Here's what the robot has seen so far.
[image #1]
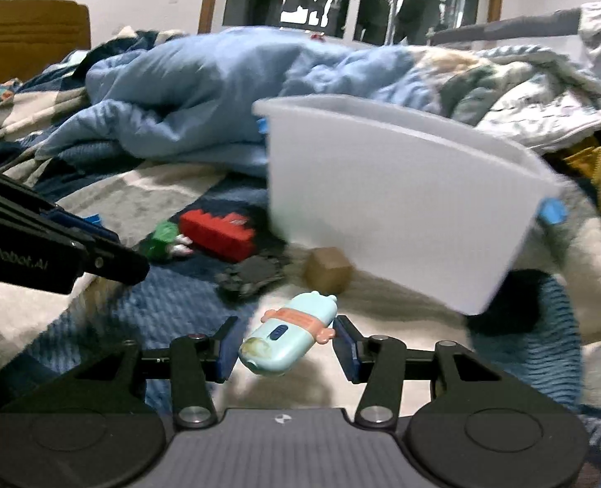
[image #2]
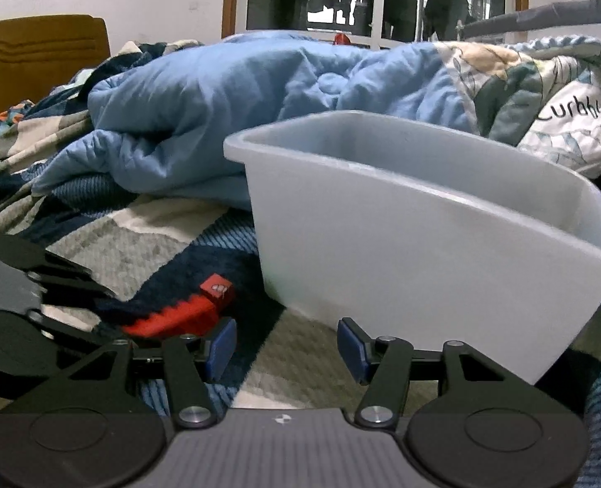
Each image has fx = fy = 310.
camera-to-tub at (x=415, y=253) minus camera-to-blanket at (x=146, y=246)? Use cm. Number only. -16.4
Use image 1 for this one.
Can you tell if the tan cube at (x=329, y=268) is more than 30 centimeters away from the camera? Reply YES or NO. NO
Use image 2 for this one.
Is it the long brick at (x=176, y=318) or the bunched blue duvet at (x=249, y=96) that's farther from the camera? bunched blue duvet
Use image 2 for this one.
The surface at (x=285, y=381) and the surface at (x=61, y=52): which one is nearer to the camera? surface at (x=285, y=381)
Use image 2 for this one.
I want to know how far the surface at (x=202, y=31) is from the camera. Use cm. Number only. 187.6
